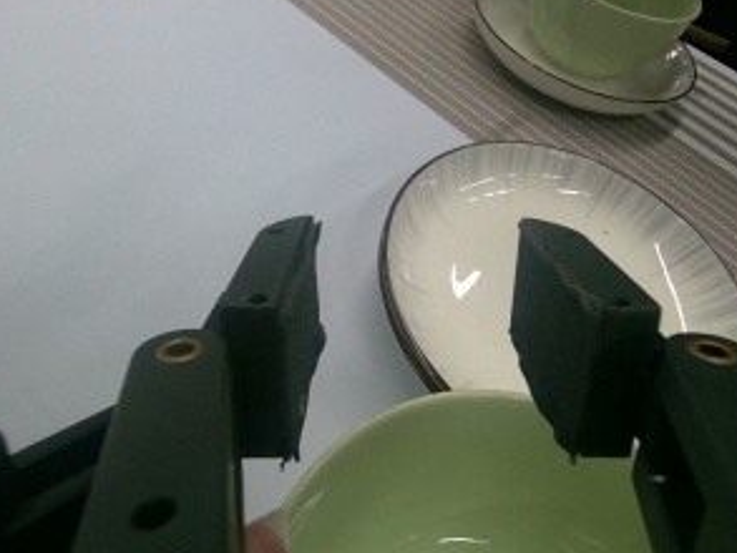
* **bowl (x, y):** [479, 498]
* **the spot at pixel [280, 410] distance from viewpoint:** 80 millimetres
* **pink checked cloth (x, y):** No pink checked cloth in view
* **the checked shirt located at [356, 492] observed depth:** No checked shirt in view
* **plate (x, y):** [476, 312]
